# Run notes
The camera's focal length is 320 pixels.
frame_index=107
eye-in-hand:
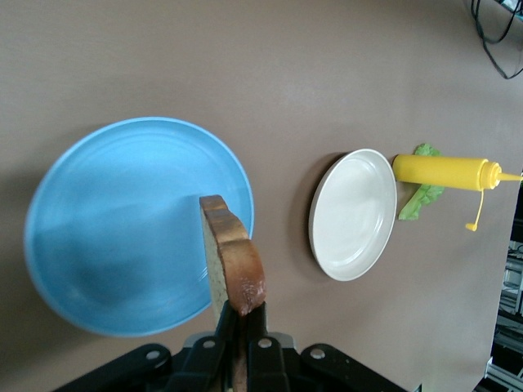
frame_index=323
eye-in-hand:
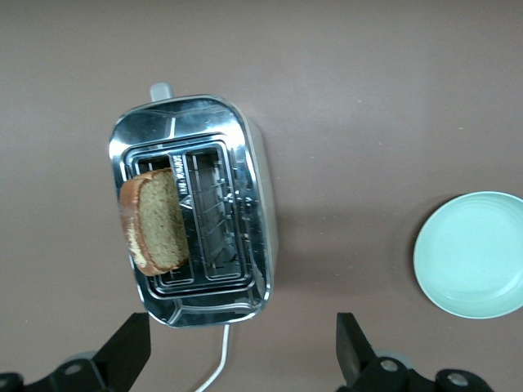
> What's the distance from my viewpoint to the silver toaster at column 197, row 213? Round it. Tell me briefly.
Somewhere near 13 in.
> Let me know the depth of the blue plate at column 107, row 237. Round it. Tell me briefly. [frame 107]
11 in or so.
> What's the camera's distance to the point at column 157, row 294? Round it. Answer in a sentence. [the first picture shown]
It's 12 in away.
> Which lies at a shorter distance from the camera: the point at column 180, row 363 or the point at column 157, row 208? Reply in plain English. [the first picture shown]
The point at column 180, row 363, by the look of it.
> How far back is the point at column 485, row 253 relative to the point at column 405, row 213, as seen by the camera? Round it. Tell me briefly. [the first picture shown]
Estimated 15 in.
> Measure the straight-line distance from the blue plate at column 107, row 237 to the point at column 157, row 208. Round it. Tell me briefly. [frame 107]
About 2 in, straight-line.
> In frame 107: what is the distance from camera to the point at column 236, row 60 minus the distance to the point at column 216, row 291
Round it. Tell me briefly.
6 in more distance.
